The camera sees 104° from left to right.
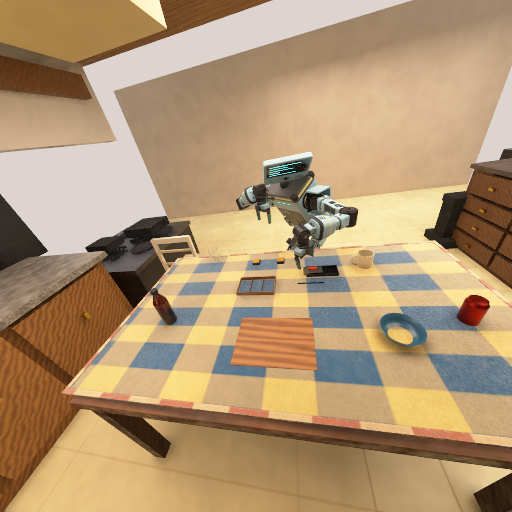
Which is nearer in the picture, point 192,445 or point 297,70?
point 192,445

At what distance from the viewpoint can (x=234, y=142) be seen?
4.065 m

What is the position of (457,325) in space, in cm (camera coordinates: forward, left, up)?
(78.1, -79.1, -27.3)

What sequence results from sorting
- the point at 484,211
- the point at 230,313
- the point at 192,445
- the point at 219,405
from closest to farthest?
the point at 219,405
the point at 230,313
the point at 192,445
the point at 484,211

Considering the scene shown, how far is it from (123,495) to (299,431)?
4.099ft

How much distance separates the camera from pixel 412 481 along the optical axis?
95.5 cm

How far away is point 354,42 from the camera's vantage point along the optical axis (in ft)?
10.049

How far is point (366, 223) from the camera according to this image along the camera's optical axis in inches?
126.17

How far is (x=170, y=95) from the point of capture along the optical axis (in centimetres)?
379.7

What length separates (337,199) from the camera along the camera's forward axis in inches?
171.44

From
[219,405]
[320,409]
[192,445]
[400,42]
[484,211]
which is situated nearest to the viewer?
[320,409]

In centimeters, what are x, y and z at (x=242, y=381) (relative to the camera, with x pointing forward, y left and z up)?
(74.3, 5.0, -46.9)

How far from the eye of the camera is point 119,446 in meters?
1.274

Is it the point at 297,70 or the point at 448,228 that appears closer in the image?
the point at 448,228

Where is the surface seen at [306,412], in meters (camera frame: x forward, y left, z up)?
(0.630, -0.160, -0.496)

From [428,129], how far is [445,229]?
94.25 inches

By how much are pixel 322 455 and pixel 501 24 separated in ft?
18.144

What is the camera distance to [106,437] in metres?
1.328

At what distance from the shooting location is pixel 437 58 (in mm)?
3021

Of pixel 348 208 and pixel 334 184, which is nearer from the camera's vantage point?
pixel 348 208

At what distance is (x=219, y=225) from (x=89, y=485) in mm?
3701

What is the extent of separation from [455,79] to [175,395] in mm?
5301

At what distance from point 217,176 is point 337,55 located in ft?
9.513
